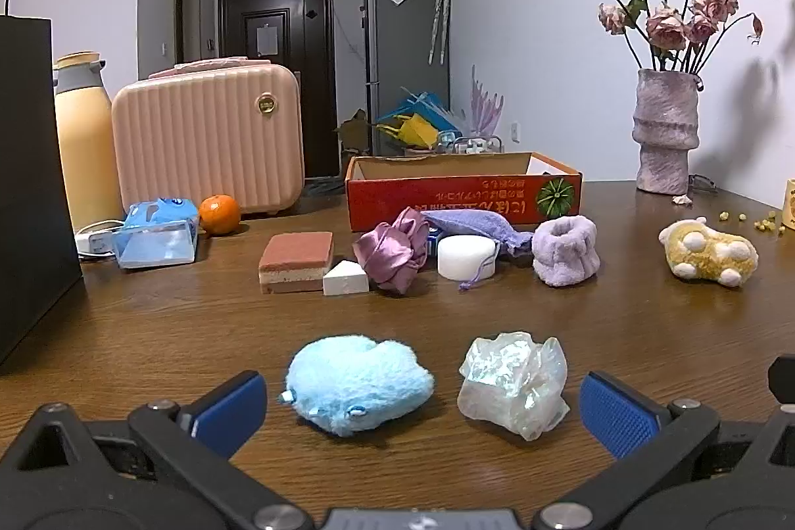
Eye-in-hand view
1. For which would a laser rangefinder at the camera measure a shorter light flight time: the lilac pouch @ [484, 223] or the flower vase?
The lilac pouch.
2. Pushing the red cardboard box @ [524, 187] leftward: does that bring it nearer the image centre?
Yes.
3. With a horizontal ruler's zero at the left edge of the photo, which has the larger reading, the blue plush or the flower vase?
The flower vase.
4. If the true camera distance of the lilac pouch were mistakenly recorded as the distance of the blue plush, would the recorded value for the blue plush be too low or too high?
Too high.
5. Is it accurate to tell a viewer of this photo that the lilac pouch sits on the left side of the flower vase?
Yes.
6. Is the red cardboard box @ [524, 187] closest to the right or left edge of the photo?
Right.
